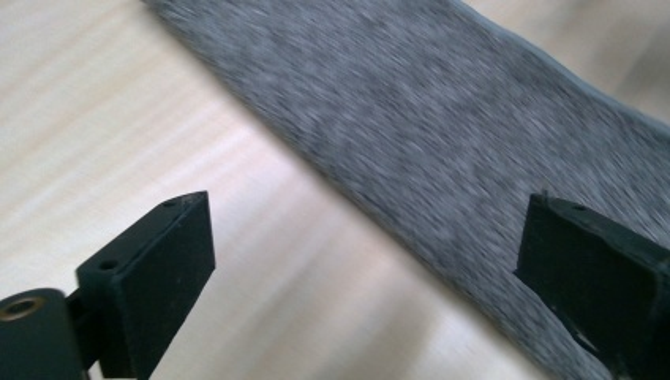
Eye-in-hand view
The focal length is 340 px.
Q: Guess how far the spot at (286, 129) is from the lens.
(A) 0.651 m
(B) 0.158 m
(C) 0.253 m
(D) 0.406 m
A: (B)
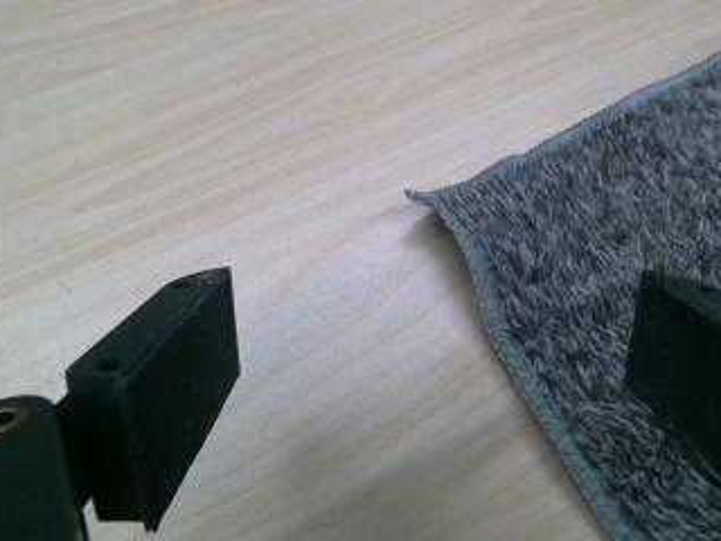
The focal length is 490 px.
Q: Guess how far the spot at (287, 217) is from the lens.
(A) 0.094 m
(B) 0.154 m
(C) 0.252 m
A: (B)
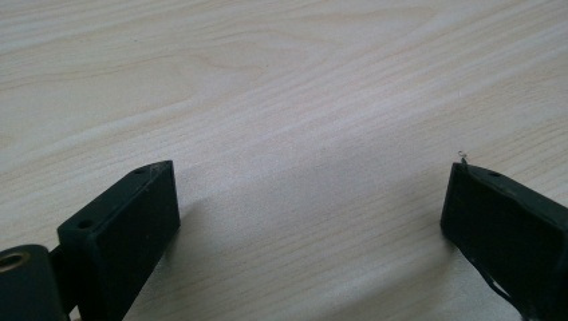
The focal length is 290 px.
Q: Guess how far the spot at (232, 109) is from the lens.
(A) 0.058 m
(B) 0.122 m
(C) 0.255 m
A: (B)
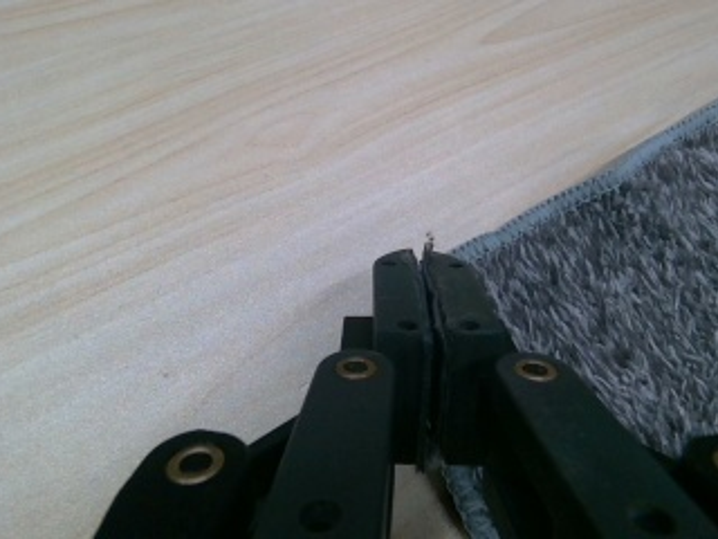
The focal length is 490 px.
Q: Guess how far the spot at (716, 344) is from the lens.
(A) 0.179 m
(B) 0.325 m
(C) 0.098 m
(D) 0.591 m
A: (C)
